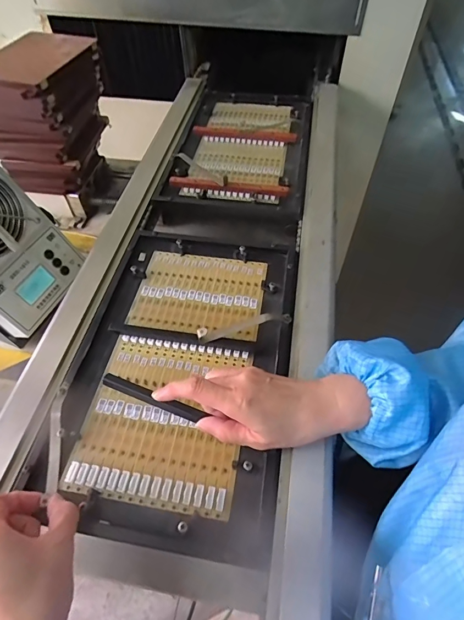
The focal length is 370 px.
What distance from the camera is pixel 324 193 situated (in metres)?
0.592

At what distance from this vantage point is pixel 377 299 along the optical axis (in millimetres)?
2025

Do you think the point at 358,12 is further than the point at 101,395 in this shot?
Yes

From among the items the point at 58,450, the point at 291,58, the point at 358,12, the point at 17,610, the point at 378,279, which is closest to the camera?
the point at 17,610

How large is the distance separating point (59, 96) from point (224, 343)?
0.538 m

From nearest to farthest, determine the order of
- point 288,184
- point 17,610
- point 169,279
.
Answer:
point 17,610 < point 169,279 < point 288,184

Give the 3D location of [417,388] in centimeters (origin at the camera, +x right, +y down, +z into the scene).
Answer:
(15.1, 6.4, 30.2)

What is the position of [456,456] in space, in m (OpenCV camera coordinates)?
(0.152, 0.099, 0.251)

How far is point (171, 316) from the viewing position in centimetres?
45.6

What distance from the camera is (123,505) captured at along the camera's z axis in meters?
0.332

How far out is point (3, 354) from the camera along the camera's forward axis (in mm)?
547

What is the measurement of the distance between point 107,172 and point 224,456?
2.138ft

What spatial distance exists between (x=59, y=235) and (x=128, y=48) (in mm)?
565

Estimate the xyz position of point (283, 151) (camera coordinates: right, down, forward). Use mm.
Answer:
(91, -281, 657)

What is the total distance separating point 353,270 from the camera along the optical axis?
1.944 m

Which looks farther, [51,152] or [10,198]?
[51,152]

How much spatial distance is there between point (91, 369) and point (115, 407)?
0.172ft

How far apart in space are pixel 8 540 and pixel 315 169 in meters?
0.622

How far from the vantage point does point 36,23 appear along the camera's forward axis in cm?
82.9

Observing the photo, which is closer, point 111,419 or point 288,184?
point 111,419

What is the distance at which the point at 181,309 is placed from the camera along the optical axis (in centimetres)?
46.1

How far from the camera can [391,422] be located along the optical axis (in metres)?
0.303

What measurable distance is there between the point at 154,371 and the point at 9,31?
37.72 inches
